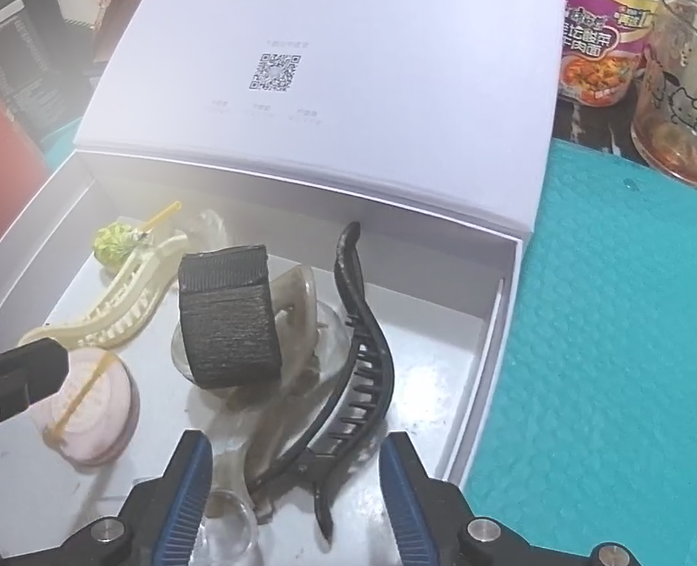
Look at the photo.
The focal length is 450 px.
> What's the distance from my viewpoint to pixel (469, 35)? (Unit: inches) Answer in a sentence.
The camera sees pixel (469, 35) at a depth of 6.1 in.
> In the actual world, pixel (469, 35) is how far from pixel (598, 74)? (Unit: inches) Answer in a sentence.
Pixel (469, 35) and pixel (598, 74) sit about 6.7 in from each other.
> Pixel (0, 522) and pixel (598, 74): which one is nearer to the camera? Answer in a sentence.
Looking at pixel (0, 522) and pixel (598, 74), what sits nearer the lens is pixel (0, 522).
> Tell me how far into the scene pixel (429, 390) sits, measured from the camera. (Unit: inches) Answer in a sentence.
The image puts pixel (429, 390) at a depth of 6.8 in.
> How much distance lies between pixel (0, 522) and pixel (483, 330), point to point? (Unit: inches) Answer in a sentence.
The segment joining pixel (0, 522) and pixel (483, 330) has a length of 9.4 in.
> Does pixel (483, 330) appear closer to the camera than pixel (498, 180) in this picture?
No
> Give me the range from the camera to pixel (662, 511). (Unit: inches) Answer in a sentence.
The distance between the camera and pixel (662, 511) comes out to 5.3 in.
